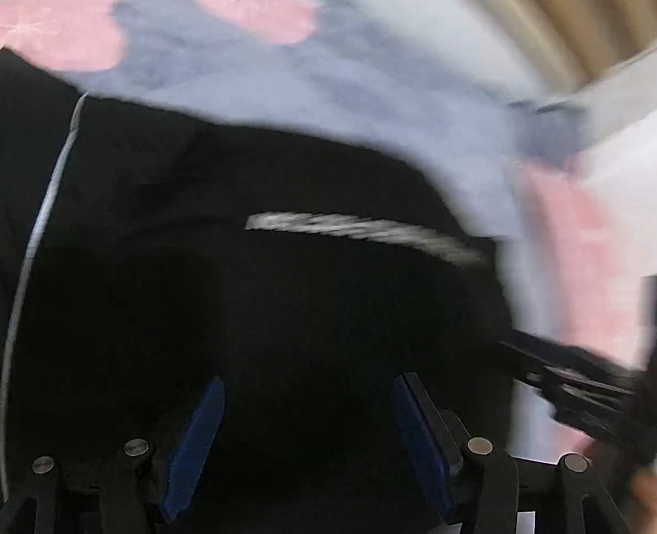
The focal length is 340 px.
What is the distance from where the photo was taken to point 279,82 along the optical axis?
0.34 meters

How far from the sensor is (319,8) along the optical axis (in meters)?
0.45

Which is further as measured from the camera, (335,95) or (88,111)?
(335,95)

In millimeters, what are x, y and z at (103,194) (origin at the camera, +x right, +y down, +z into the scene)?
(-148, -50, 187)

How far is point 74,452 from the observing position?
11.8 centimetres

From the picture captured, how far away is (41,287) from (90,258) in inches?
1.43

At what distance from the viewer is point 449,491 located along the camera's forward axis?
0.203ft

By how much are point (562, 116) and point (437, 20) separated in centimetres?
43.0

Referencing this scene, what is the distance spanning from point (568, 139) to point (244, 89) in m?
0.82

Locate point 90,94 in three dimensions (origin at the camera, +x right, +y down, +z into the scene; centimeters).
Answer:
(-18.9, -14.3, 20.1)

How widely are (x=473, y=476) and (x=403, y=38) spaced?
2.361 ft

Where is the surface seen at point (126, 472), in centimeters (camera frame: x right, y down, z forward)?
(-4.5, 4.5, 5.6)

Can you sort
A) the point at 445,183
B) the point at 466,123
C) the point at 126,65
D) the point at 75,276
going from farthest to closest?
the point at 466,123 > the point at 445,183 > the point at 126,65 > the point at 75,276

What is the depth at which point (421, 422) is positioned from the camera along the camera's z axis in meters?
0.09

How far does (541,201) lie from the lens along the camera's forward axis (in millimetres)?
632

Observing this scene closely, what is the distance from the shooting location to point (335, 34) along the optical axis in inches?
17.57

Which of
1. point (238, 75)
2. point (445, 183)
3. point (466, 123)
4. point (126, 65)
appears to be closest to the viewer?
point (126, 65)

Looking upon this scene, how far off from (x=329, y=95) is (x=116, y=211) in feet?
0.95

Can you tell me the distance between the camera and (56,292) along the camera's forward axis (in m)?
0.15

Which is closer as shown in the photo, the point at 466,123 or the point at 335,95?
the point at 335,95

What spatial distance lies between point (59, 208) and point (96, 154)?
5.0 centimetres

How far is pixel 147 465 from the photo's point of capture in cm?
6.2

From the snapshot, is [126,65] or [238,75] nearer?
[126,65]
